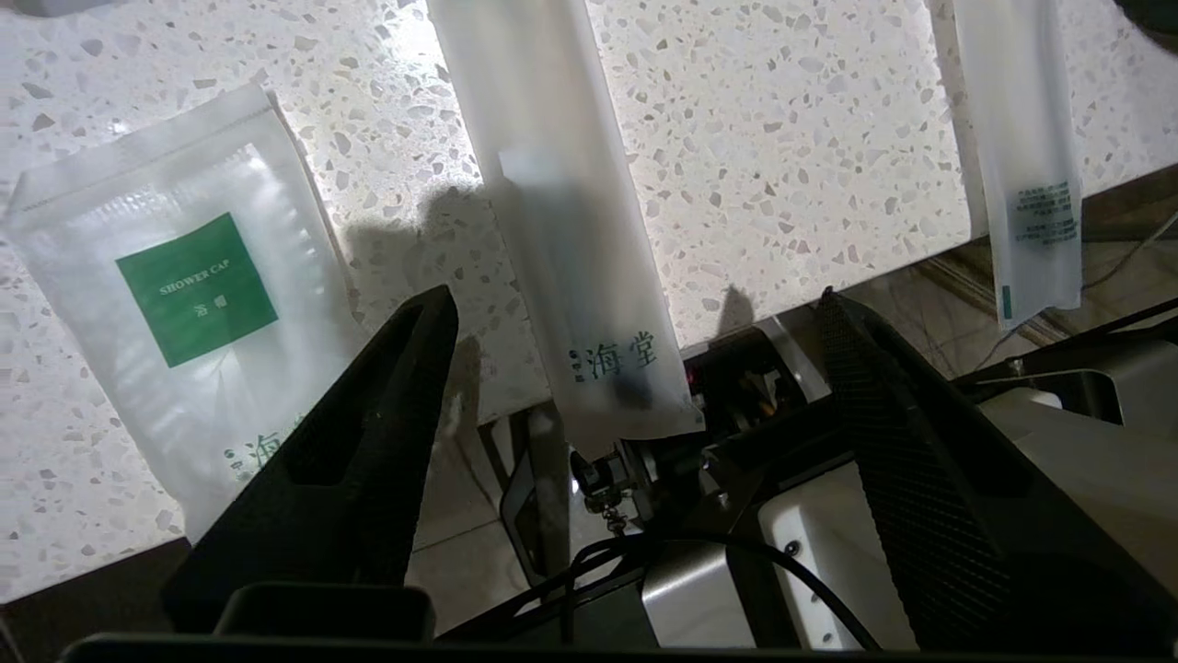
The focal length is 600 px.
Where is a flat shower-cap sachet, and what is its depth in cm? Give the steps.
Position in the image: (194, 296)
Edges: (90, 368), (325, 225)
Apparent size = sqrt((325 - 90)^2 + (368 - 225)^2) = 275 px
Physical size: about 6.5 cm
Distance from the camera = focal length * physical size / apparent size = 600 * 6.5 / 275 = 14.2 cm
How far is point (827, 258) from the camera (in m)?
0.18
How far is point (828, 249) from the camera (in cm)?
17.8
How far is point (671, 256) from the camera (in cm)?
17.0
